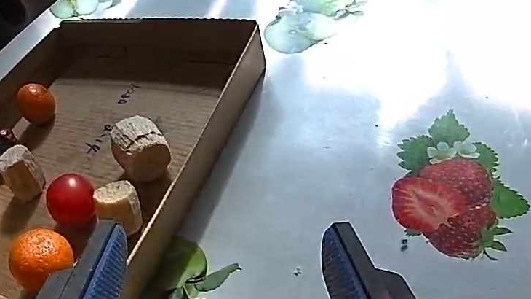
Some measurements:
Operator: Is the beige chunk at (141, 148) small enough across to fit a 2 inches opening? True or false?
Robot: true
